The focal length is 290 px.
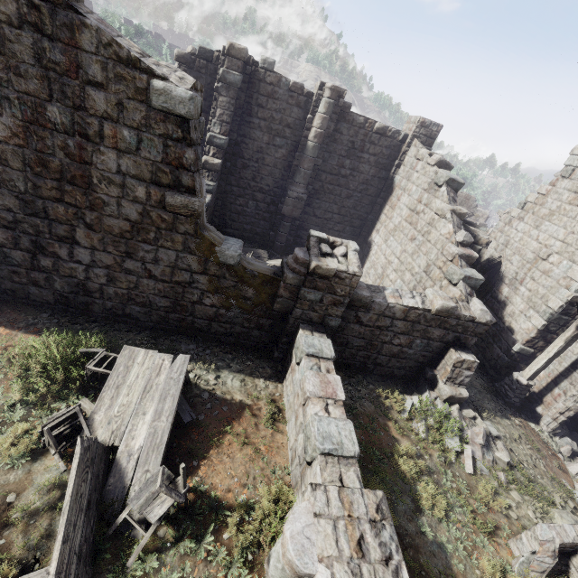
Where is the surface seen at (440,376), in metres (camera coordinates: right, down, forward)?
(4.76, 2.74, 9.09)

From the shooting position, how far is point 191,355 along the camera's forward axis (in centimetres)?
776

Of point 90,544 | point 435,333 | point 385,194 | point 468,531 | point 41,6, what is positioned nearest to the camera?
point 90,544

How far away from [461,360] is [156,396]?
8.36 meters

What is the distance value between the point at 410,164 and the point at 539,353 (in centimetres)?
973

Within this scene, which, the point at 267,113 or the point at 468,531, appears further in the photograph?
the point at 267,113

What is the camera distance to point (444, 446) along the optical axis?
7.71 meters

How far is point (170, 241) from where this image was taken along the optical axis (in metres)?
6.78

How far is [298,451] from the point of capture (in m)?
5.69

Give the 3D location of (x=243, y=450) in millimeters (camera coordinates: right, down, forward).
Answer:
(-941, 3325, 5961)

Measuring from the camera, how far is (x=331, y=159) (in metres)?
14.7

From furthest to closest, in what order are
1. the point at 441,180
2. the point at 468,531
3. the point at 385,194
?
the point at 385,194
the point at 441,180
the point at 468,531

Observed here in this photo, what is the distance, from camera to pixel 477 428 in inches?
331

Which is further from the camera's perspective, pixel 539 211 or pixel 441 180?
pixel 539 211

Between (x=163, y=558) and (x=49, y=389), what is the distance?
3876 mm

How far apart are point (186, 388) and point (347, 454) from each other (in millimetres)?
3926

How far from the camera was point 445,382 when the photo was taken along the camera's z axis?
8891 millimetres

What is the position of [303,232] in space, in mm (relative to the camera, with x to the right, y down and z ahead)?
(863, -3268, 16734)

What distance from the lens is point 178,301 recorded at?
303 inches

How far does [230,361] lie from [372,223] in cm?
1176

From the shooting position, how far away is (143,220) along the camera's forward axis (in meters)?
6.48

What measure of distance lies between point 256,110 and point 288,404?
12.9 meters

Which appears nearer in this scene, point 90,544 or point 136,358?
point 90,544
